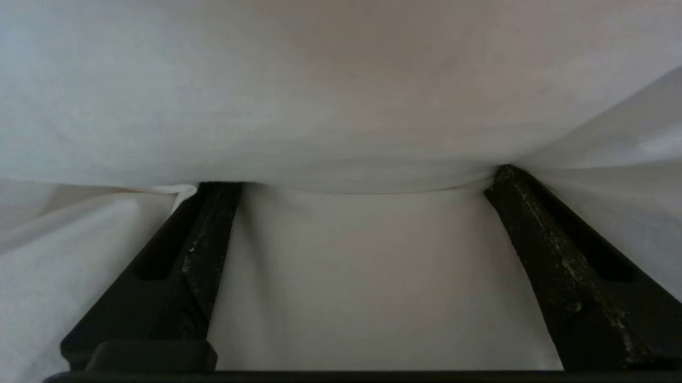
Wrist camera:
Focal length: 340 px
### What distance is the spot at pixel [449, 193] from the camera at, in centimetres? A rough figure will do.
12 centimetres

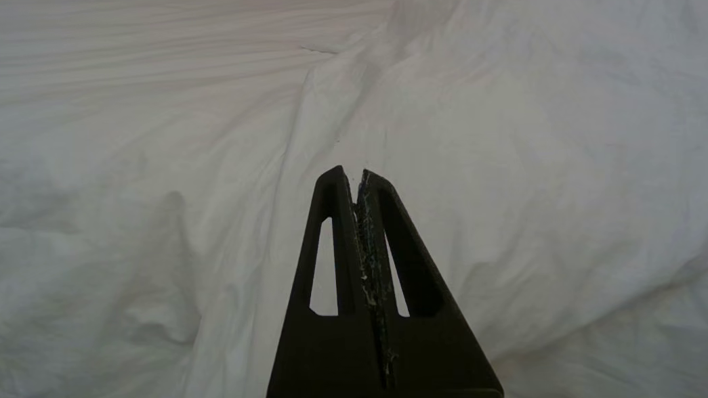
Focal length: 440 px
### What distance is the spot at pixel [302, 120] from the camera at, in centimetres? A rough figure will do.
40 centimetres

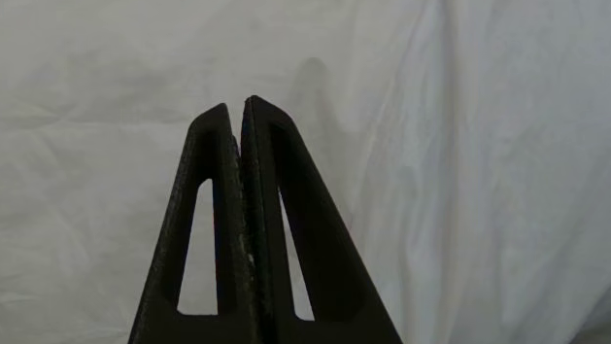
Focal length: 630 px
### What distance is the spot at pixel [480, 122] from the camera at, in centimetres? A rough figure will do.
41 centimetres

